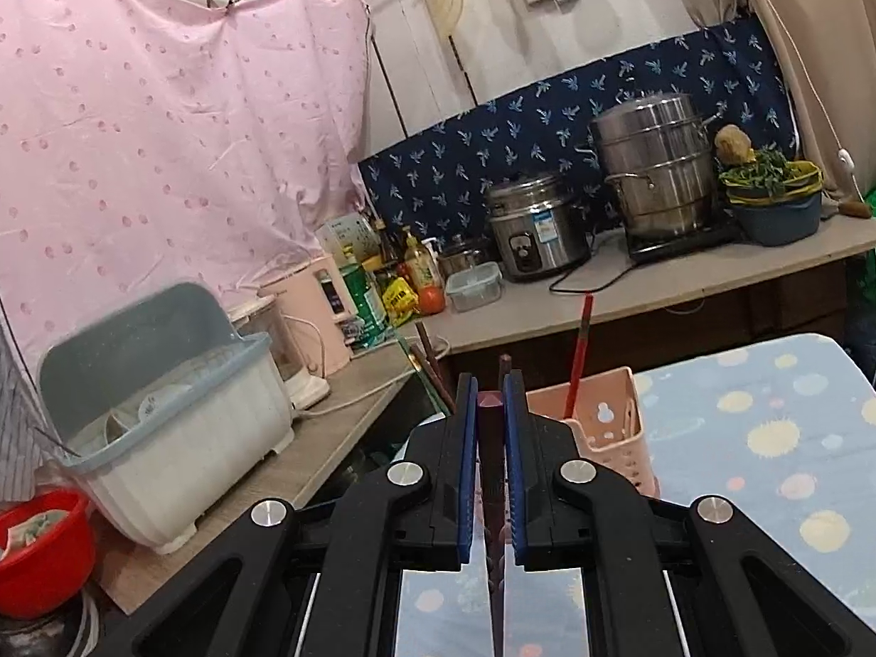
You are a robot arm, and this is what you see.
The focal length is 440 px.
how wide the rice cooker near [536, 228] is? 239 mm
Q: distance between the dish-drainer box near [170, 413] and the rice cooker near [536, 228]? 910 mm
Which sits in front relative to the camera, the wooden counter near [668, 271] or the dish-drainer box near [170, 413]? The dish-drainer box
